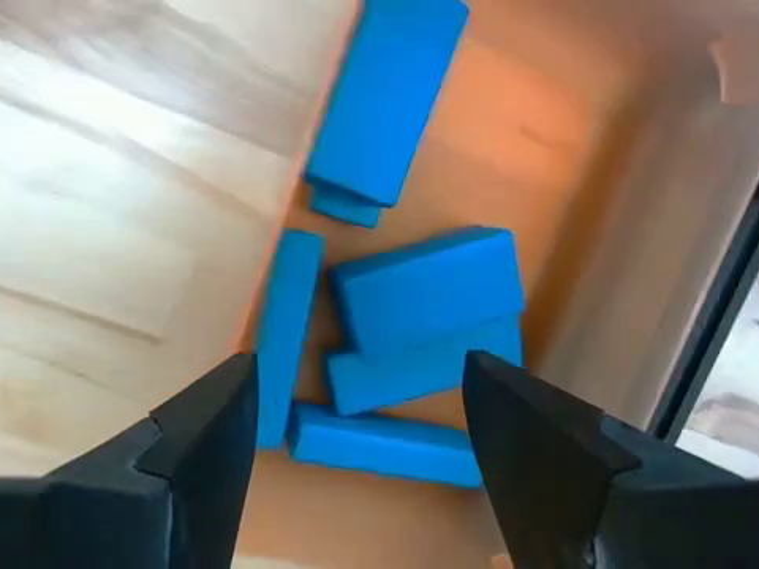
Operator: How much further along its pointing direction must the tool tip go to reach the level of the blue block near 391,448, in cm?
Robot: 5.7 centimetres
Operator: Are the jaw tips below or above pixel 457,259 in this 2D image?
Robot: below
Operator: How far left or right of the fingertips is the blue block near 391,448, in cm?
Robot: right 2.0 centimetres
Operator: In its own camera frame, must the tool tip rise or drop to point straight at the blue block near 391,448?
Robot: down
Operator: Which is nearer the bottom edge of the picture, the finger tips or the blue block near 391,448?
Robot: the blue block near 391,448
